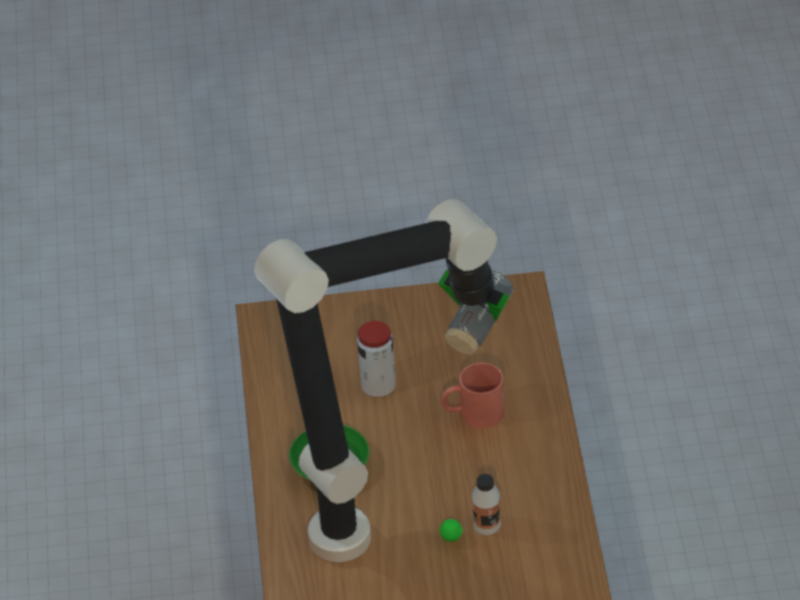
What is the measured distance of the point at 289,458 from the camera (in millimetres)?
5284

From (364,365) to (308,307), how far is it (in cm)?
68.3

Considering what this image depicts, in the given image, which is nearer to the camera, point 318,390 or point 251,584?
point 318,390

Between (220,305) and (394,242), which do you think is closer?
(394,242)

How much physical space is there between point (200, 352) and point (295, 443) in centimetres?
125.7

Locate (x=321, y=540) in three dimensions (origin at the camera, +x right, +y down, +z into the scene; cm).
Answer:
(-13.5, 41.5, 514.4)

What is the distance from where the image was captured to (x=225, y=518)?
6183 mm

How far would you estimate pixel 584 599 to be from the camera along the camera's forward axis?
5067mm

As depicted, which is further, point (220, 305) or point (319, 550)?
point (220, 305)

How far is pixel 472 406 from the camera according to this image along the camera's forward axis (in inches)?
209.92

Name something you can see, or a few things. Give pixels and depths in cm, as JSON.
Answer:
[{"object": "jar", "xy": [376, 358], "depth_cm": 535.8}]

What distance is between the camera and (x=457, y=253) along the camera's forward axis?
4790 millimetres

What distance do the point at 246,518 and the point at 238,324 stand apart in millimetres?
719

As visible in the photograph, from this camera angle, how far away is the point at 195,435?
250.30 inches

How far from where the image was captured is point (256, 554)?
240.47 inches

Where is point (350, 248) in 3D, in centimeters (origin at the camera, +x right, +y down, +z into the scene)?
(-7.9, -8.2, 473.2)

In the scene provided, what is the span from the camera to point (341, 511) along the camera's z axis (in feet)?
16.712

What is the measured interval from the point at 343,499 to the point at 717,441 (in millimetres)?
1439
